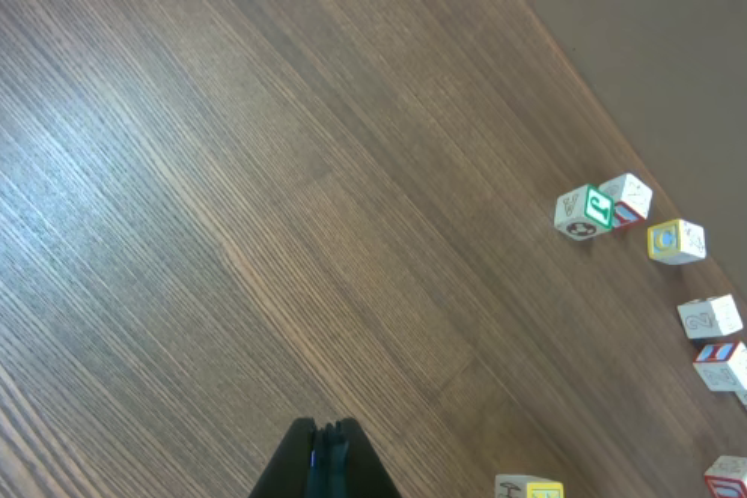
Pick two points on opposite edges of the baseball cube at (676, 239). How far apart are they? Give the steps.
Actual size ≈ 3.8 cm
Edge pixels: (676, 220), (676, 264)
Apparent size = 264 - 220 = 44 px
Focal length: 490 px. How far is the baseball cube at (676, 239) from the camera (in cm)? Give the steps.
Depth = focal length × actual size / apparent size = 490 × 3.8 / 44 = 42.3 cm
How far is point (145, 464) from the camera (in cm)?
25.2
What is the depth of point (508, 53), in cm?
42.6
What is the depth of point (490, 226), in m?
0.373
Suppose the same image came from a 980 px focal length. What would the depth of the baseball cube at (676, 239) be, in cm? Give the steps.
Depth = focal length × actual size / apparent size = 980 × 3.8 / 44 = 84.6 cm
